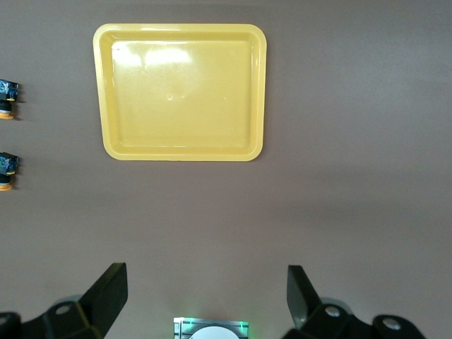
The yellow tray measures 33 centimetres across.
